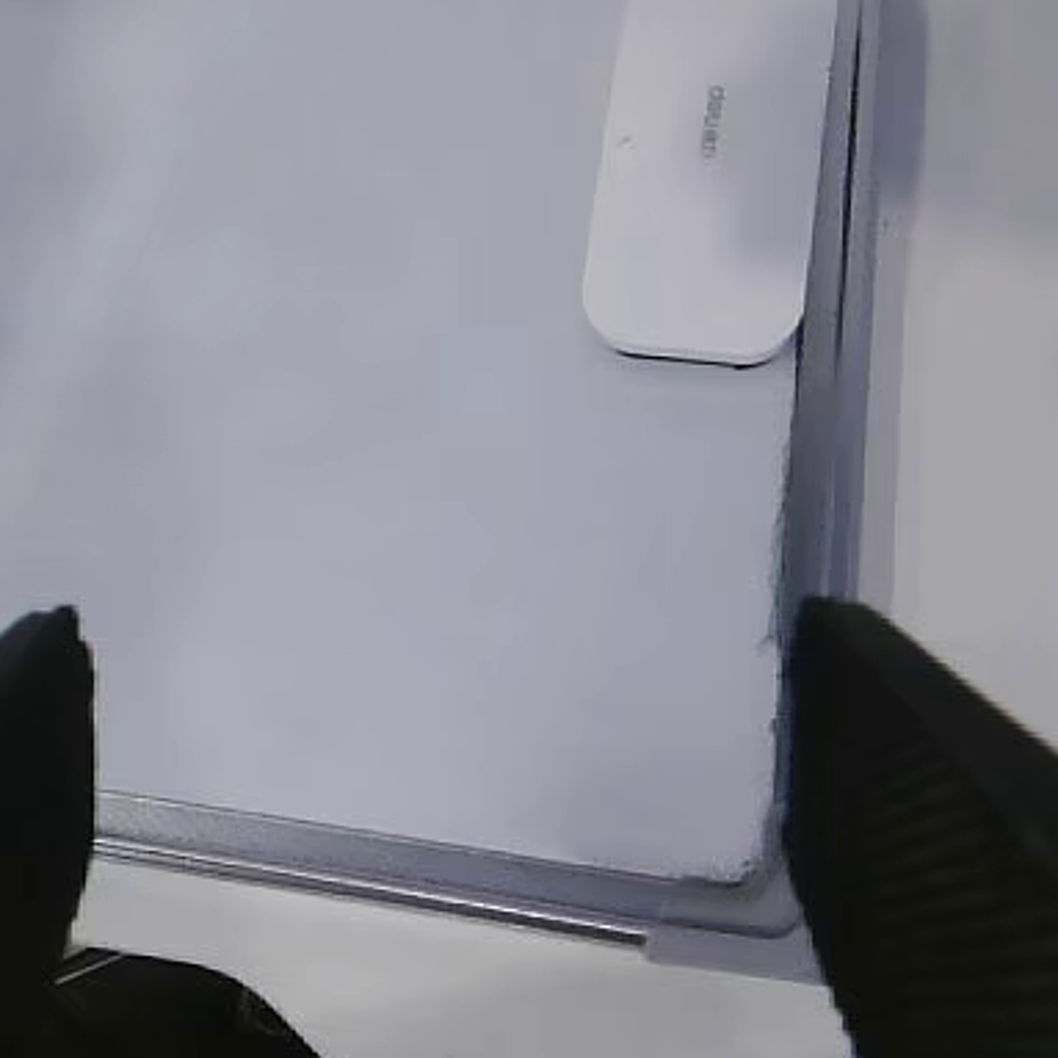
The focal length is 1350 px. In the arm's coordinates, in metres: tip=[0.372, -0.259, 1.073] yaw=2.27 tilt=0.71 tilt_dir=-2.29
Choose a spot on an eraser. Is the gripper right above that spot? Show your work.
Eraser: pixel (714, 153)
Spot straight below the gripper: (541, 756)
Gap right in the image ~ 0.056 m
Gap up in the image ~ 0.165 m
Image right, in the arm's axes = (cos(yaw), sin(yaw)) = (cos(2.27), sin(2.27)) = (-0.644, 0.765)
Image up, in the arm's axes = (-sin(yaw), cos(yaw)) = (-0.765, -0.644)
Move = gap right * image right + gap up * image up = 0.056 * (-0.644, 0.765) + 0.165 * (-0.765, -0.644) = (-0.162, -0.063) m
New position = tip + move = (0.372, -0.259) + (-0.162, -0.063) = (0.210, -0.322) m
Length of the move = sqrt((-0.162)**2 + (-0.063)**2) = 0.174 m
Lined up (within 0.02 m)? 0.174 >= 0.02, so no
